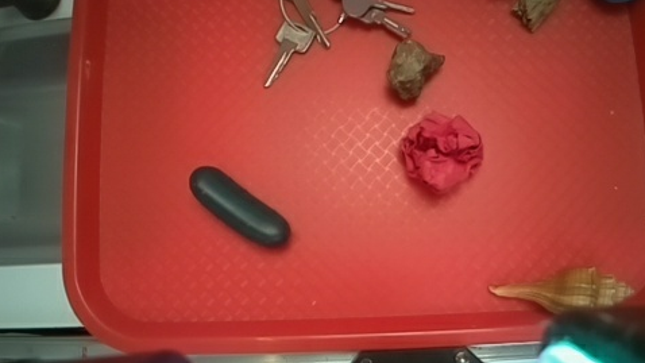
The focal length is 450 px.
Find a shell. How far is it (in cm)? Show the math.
Location: (571, 288)
Endpoints: (512, 298), (624, 282)
Size in pixels = sqrt((624 - 512)**2 + (298 - 282)**2) = 113 px
Actual size ~ 6.8 cm
Depth = focal length * actual size / size in pixels = 450 * 6.8 / 113 = 27.1 cm
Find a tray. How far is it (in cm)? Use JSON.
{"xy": [377, 328], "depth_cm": 27.4}
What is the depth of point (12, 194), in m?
0.291
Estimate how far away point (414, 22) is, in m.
0.304
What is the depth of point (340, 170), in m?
0.294
